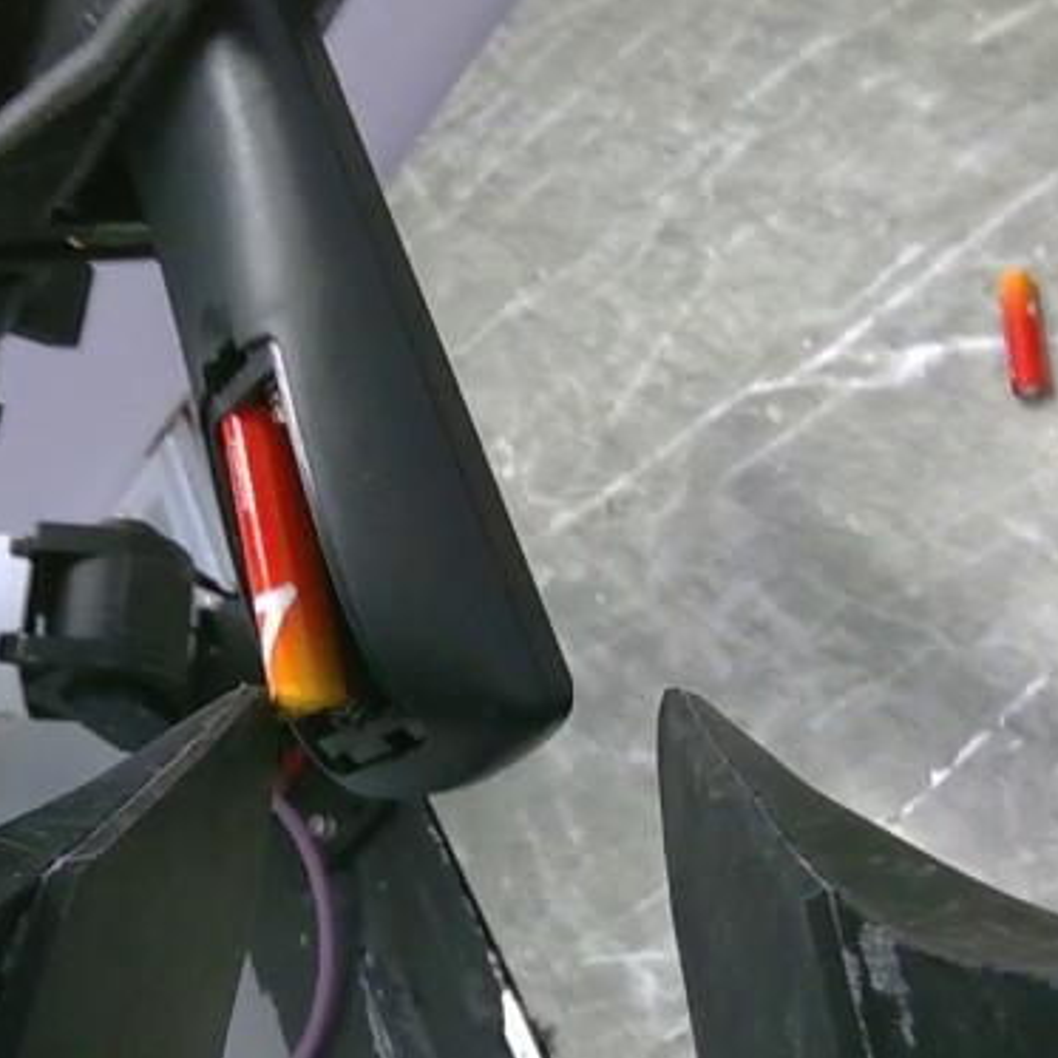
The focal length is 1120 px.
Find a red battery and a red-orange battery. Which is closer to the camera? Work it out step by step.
Red battery: at (1028, 355), depth ≈ 34.7 cm
Red-orange battery: at (290, 588), depth ≈ 14.7 cm
Depths: 14.7 < 34.7
Answer: red-orange battery
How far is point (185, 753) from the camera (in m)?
0.115
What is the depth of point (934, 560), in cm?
35.7
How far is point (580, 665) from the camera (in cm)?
44.9
